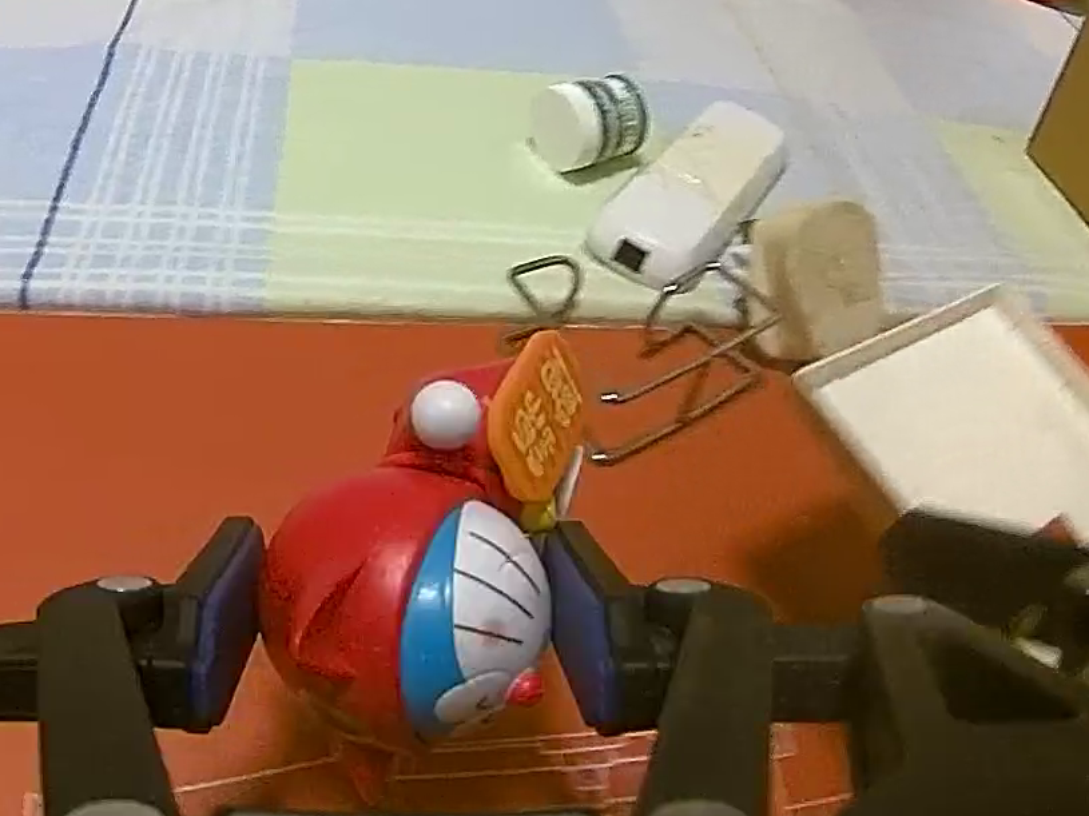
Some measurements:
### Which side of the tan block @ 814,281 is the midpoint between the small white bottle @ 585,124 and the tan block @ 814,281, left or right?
left

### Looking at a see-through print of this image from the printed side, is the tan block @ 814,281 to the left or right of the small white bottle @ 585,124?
right

